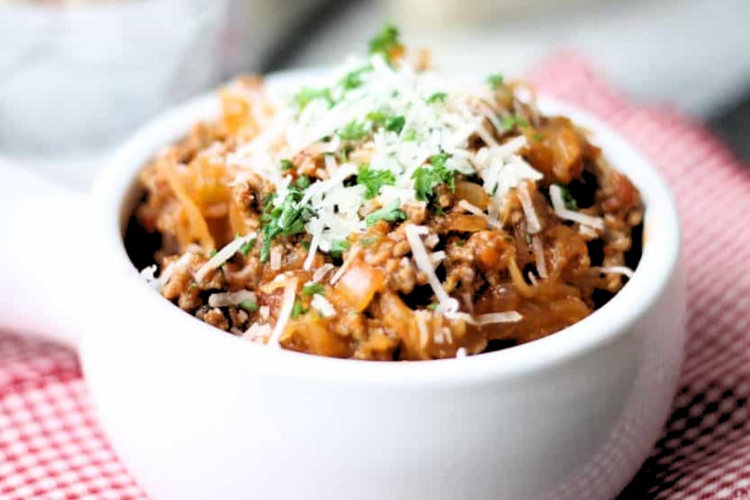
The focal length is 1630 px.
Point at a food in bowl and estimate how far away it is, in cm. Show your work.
Position in the image: (389, 214)
Opposite edges: (137, 210), (640, 218)
Span in pixels = √((640 - 137)² + (218 - 210)²) = 503 px
Real span ≈ 10.3 cm
Distance = focal length · real span / span in pixels = 1630 · 10.3 / 503 = 33.4 cm
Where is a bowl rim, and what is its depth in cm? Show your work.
Position in the image: (359, 370)
Opposite edges: (98, 235), (665, 289)
Span in pixels = √((665 - 98)² + (289 - 235)²) = 570 px
Real span ≈ 11.6 cm
Distance = focal length · real span / span in pixels = 1630 · 11.6 / 570 = 33.2 cm
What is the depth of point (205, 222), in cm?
34.6
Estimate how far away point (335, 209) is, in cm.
33.3
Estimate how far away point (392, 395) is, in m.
0.305
